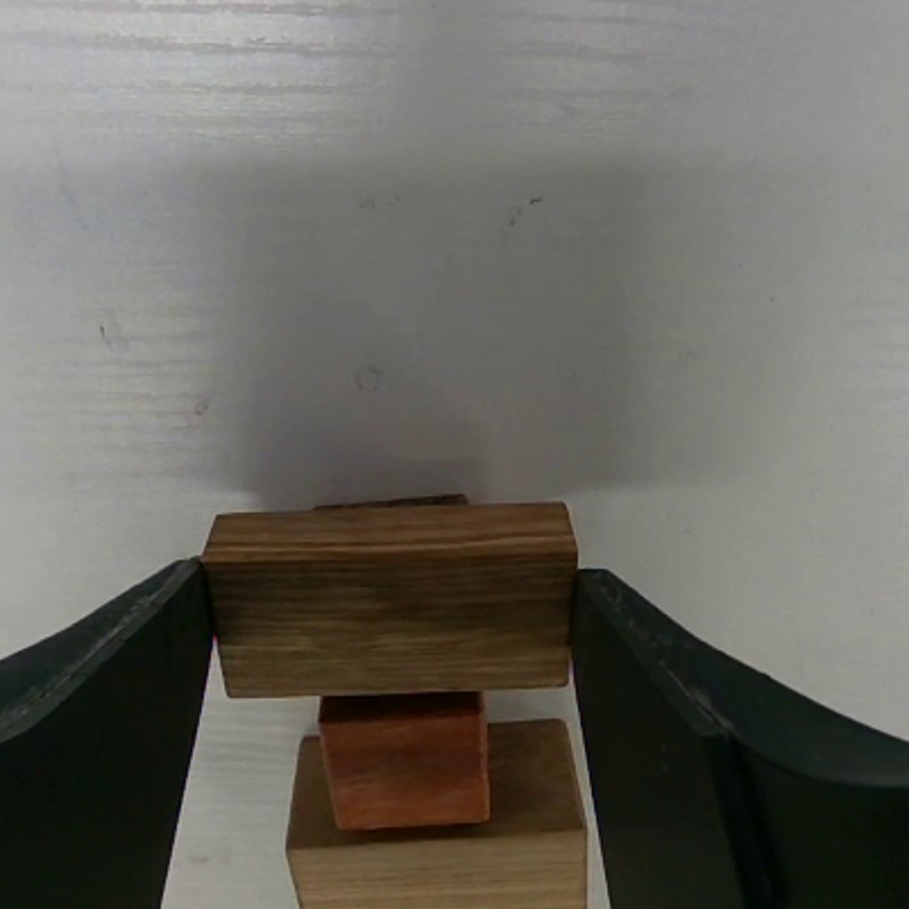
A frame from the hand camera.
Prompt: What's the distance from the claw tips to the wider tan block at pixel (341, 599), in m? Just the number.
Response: 0.011

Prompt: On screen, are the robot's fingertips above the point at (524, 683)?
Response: yes

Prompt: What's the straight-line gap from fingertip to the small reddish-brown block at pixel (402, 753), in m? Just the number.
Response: 0.033

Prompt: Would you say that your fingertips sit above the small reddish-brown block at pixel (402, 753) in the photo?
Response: yes

